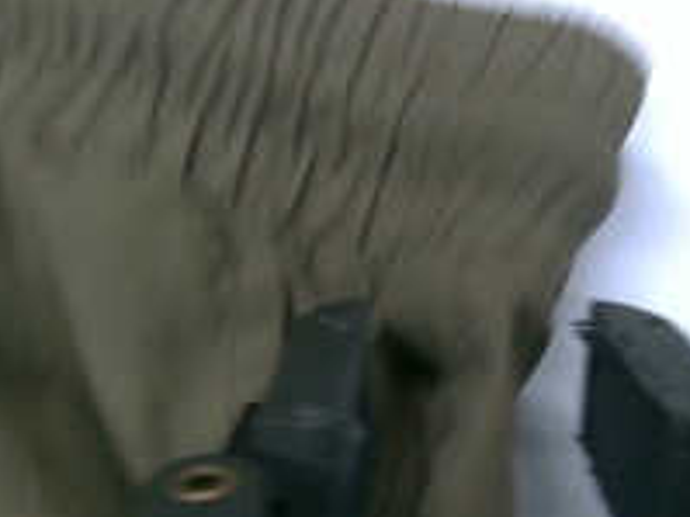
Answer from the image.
Estimate the camera's range to pixel (296,105). (Unit: cm) Leave out the unit.
15.3
Can you tell how far pixel (372,265) is from the camera in cm? Leave out the unit.
13.8
distance pixel (296,161) and pixel (372,265)
(Unit: cm) Leave out the unit.
2.8
What is the direct line distance between pixel (677,459) and pixel (272,74) in cm? Leave out the unit.
11.3
From the camera, how far is pixel (296,161) in cm? Leave out the unit.
15.2
